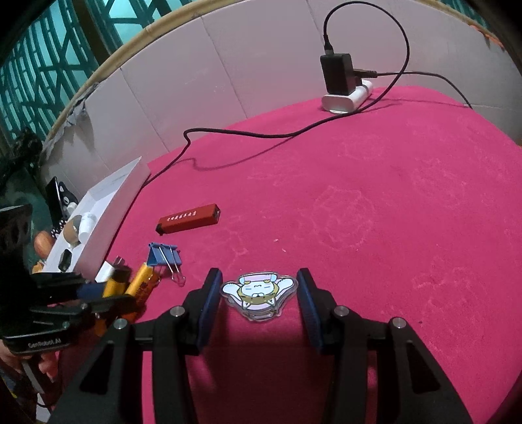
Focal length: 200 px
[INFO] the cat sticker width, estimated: 4 centimetres
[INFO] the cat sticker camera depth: 11 centimetres
